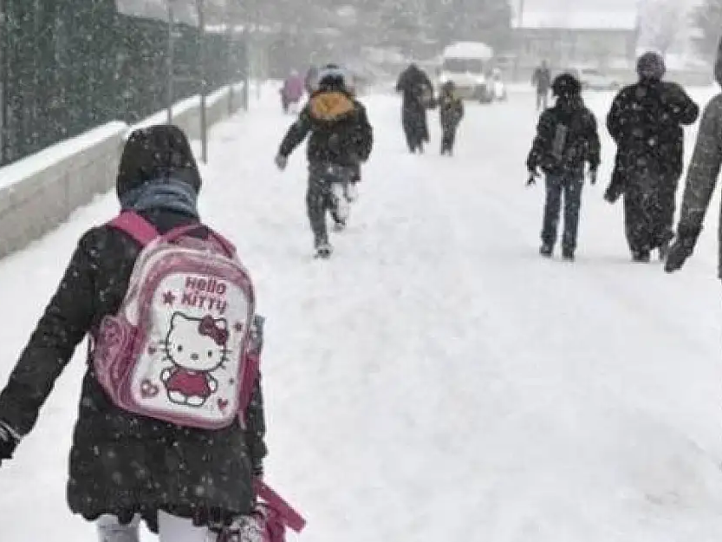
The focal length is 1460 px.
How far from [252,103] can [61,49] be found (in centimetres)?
3644

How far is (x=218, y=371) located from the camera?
11.3ft

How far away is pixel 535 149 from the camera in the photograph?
13161 mm

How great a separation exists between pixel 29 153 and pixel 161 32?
1060 cm

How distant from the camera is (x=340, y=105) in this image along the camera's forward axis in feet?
41.8

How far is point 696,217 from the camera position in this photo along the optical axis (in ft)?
20.8

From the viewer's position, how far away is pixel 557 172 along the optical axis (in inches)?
512

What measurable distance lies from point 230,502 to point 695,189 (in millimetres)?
3470

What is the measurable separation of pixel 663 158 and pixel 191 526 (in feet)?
32.0

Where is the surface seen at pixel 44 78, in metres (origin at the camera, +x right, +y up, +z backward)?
(-3.09, 1.88, -14.26)

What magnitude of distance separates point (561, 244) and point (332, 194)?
2.20 meters

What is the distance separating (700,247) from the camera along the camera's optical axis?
14.6m

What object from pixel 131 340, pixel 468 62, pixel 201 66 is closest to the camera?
pixel 131 340

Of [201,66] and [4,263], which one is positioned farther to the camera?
[201,66]

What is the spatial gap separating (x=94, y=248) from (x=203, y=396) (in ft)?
1.46

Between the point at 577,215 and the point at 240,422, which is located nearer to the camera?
the point at 240,422

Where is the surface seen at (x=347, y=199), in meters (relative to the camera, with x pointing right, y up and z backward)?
(-0.13, 0.65, -13.36)

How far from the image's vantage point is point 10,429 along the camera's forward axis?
3.47 m

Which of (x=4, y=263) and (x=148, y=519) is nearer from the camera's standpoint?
(x=148, y=519)

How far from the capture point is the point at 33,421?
3.52 meters

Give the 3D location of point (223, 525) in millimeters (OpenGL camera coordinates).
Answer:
(-338, -623, -3575)

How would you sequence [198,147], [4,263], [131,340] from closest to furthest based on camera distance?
[131,340], [4,263], [198,147]

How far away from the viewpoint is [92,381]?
353 cm
